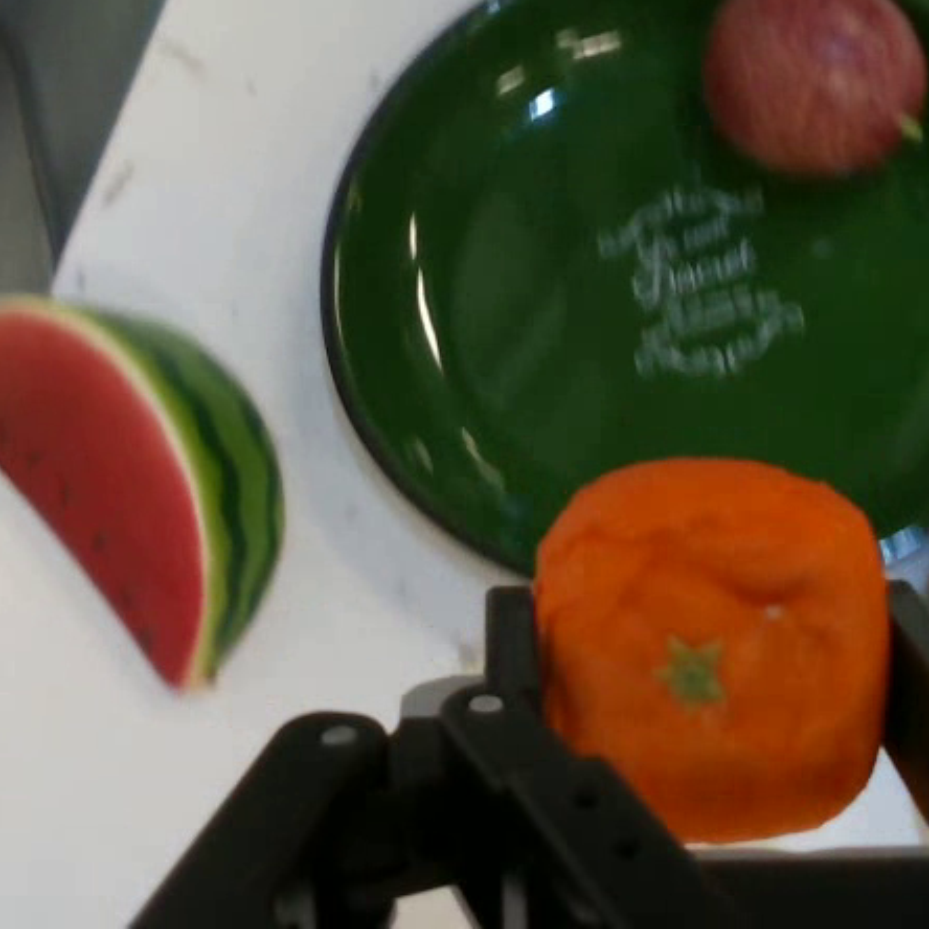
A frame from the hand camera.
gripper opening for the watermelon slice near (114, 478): 7 cm.
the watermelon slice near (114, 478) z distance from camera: 38 cm.
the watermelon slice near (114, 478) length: 12 cm.
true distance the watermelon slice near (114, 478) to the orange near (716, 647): 26 cm.
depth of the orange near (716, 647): 16 cm.
